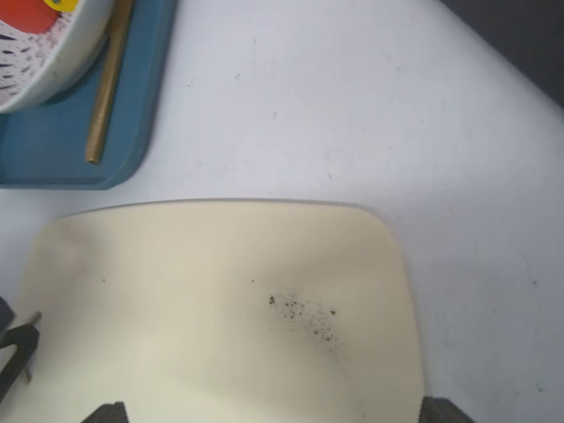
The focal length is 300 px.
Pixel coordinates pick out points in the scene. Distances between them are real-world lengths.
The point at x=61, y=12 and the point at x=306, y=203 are 279 mm apart.
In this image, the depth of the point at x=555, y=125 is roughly 126 mm.
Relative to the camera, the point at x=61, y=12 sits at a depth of 248 mm.
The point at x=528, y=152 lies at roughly 126 mm from the camera.
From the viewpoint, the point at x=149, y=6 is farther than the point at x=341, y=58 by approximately 53 mm.
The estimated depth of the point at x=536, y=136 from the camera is 126 mm.
